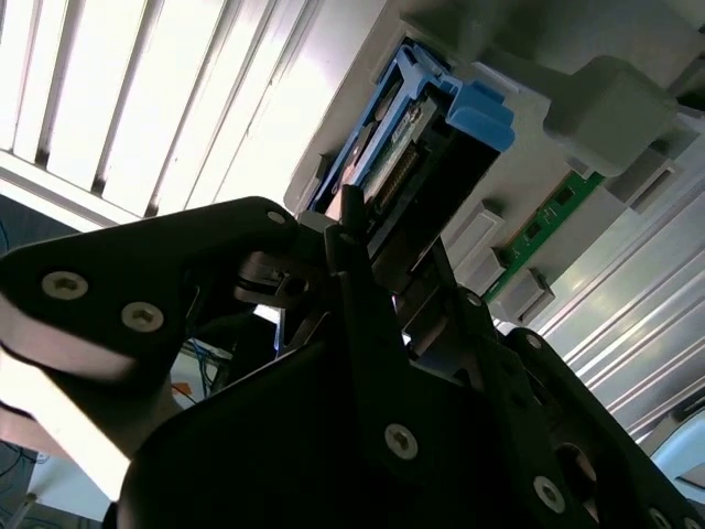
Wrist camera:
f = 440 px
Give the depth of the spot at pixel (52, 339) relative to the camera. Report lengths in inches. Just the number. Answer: 2.5
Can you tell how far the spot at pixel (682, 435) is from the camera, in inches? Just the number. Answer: 14.3
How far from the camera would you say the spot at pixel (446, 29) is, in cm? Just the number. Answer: 24.6
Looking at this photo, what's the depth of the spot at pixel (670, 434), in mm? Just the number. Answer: 371
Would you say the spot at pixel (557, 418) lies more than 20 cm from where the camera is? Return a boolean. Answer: False
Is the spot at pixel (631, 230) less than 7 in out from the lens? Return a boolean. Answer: False
